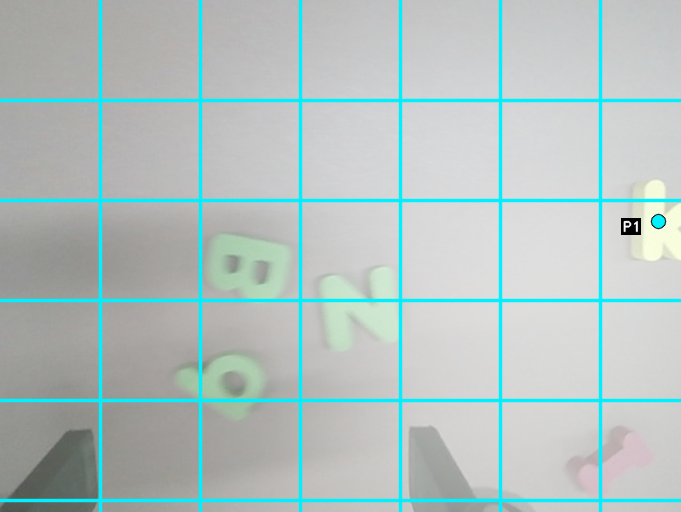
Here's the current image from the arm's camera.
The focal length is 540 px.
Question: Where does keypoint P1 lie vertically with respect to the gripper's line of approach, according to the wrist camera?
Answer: 62 mm up

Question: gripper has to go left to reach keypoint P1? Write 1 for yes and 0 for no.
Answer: 0

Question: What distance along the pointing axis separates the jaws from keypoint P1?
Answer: 61 mm

